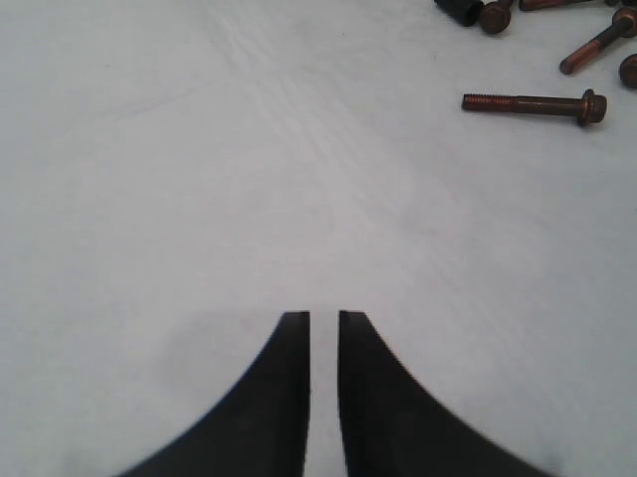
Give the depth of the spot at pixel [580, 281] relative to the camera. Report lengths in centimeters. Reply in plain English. The estimated depth of the spot at pixel [580, 281] from the camera is 21.4 cm.
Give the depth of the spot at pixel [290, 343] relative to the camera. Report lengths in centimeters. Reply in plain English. The estimated depth of the spot at pixel [290, 343] from the camera is 9.7 cm.
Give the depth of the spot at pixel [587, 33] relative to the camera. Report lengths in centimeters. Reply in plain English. The estimated depth of the spot at pixel [587, 33] from the camera is 32.2 cm.
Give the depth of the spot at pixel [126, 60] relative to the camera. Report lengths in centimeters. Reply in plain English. The estimated depth of the spot at pixel [126, 60] from the camera is 30.9 cm.
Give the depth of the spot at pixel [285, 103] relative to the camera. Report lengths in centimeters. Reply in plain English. The estimated depth of the spot at pixel [285, 103] from the camera is 28.4 cm.
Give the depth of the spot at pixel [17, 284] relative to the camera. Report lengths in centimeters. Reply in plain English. The estimated depth of the spot at pixel [17, 284] from the camera is 21.5 cm.
